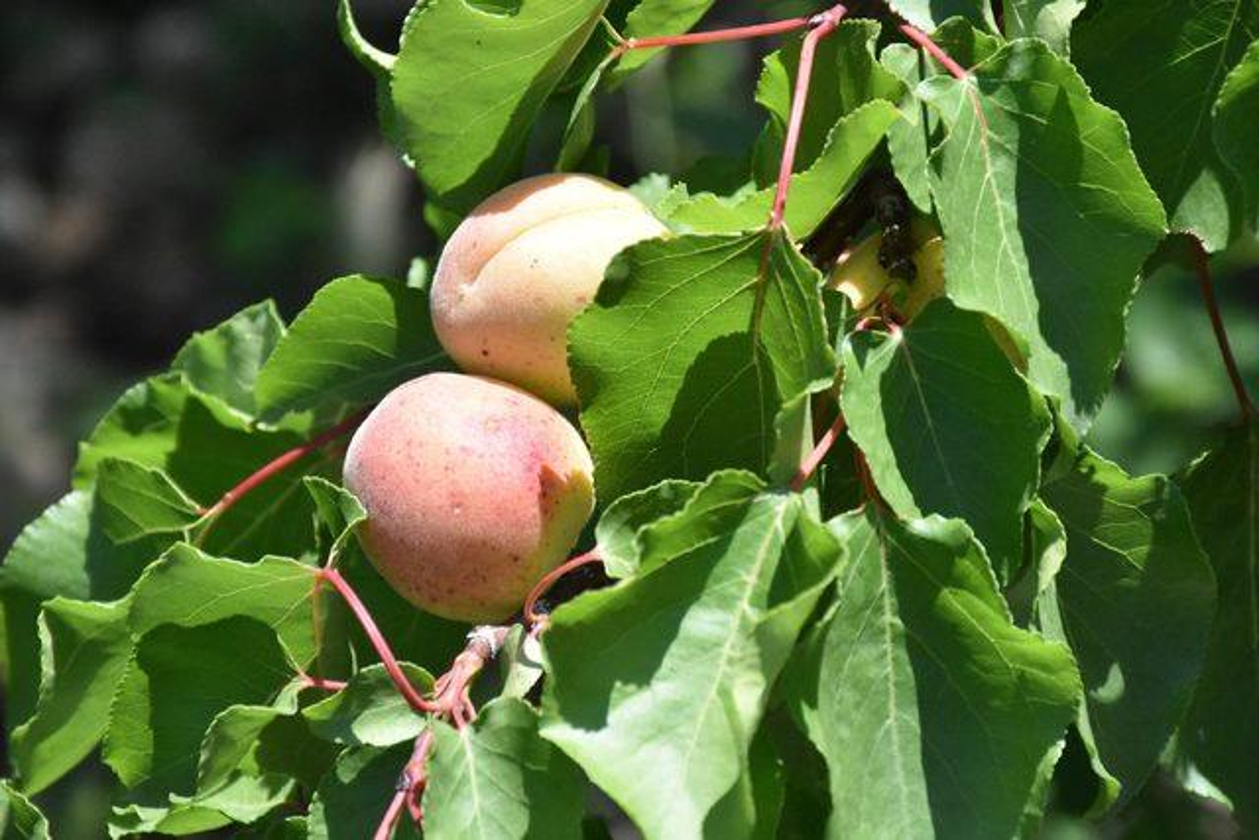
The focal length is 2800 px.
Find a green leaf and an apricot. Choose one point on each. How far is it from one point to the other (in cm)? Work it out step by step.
Green leaf: pixel (1041, 215), depth ≈ 50.2 cm
Apricot: pixel (469, 492), depth ≈ 52.2 cm
Gap in the image plane ≈ 11.6 cm
Depth gap = 52.2 - 50.2 = 2.0 cm
Distance = √(gap in the image plane² + depth gap²) = √(11.6² + 2.0²) = 11.8 cm
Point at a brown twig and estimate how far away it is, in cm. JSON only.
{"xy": [1220, 327], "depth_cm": 57.4}
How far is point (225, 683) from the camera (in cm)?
53.6
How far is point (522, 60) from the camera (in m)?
0.540
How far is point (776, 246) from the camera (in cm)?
49.1
